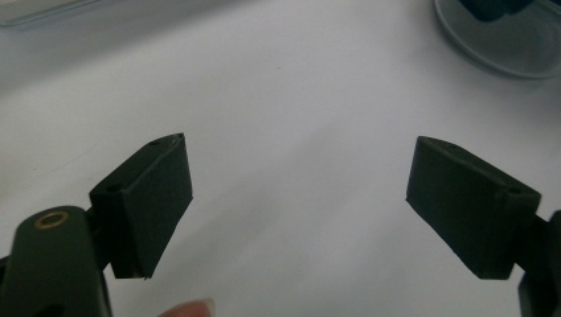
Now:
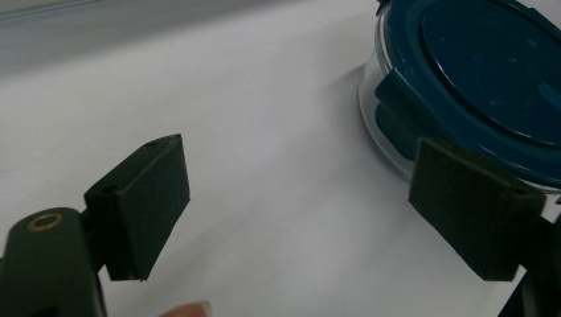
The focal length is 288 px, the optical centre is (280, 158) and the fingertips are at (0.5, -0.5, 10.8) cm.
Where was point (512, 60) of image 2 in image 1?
out of view
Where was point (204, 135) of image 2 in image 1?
[233, 127]
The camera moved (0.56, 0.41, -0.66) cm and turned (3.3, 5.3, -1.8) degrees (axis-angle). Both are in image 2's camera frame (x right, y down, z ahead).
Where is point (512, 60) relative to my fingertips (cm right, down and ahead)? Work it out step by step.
In image 1: out of view, so can't triangulate
Depth by eye ≈ 15.8 cm
Right of the camera ≈ 12.9 cm
Down from the camera ≈ -5.5 cm
From the fingertips = (right, down, depth) − fingertips = (12.9, -5.5, 15.8) − (0.5, -0.5, 10.8) = (12.4, -5.0, 5.0) cm
Would the fingertips close on that exact spot? no
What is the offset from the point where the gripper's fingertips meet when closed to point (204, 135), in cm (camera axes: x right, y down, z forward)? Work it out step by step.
In image 1: (233, 127)
Lens distortion: small
With the camera's turn undone = (233, 127) rotated by (-3.3, -5.3, 1.8) degrees = (206, 141)
Disparity in y = 141 − 135 = 6 px, too small to triangulate
Depth by eye ≈ 17.0 cm
Right of the camera = (x − centre x) × depth ÷ focal length = (204 − 280) × 17.0 ÷ 288 = -4.5 cm
Down from the camera = (y − centre y) × depth ÷ focal length = (135 − 158) × 17.0 ÷ 288 = -1.4 cm
From the fingertips = (right, down, depth) − fingertips = (-4.5, -1.4, 17.0) − (0.5, -0.5, 10.8) = (-5.0, -0.9, 6.2) cm
Would the fingertips close on that exact spot? no
